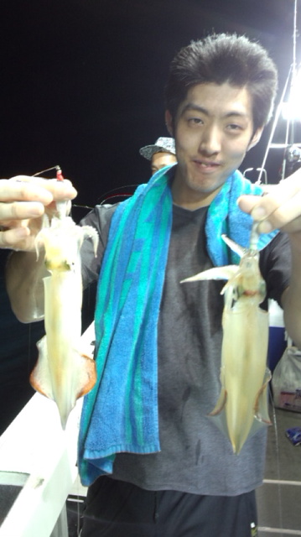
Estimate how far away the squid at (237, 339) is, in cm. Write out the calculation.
Edge pixels: (221, 235), (251, 432)
Real size ≈ 22.8 cm
Size in pixels = √((251 - 221)² + (432 - 235)²) = 199 px
Focal length ≈ 400 px
Depth = focal length · real size / size in pixels = 400 · 22.8 / 199 = 45.8 cm
